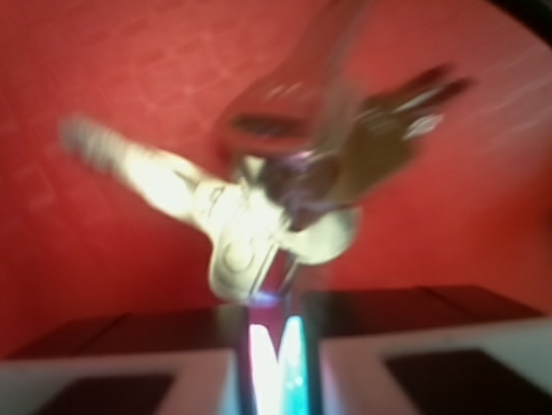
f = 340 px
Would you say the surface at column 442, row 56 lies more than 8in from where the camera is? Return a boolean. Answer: False
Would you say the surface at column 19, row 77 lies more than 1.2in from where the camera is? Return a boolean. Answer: True
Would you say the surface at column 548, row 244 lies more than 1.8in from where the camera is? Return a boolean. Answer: True
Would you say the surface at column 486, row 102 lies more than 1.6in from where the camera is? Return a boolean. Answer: True
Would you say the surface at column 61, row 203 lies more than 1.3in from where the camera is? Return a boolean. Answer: True
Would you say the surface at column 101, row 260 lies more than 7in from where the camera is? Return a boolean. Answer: False
